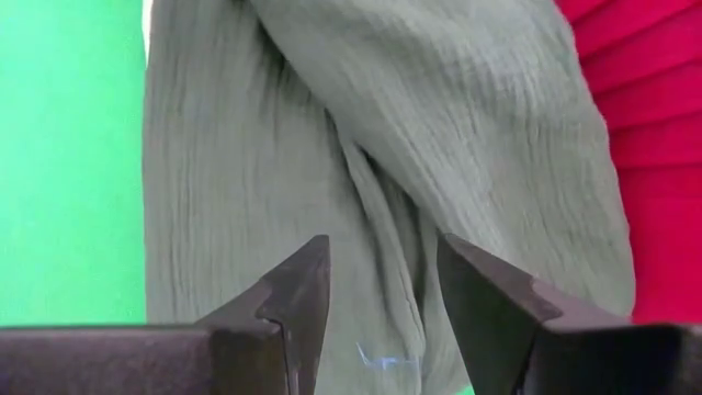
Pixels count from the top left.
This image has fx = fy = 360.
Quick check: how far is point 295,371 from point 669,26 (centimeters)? Roughly 31.3 centimeters in a straight line.
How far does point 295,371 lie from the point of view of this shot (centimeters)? Roughly 7.1 centimeters.
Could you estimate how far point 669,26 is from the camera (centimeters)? Around 23.5 centimeters.
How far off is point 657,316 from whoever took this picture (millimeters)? Somewhere near 279 millimeters.
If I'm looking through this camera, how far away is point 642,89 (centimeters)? 25.9 centimeters.
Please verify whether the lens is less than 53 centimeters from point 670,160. Yes.
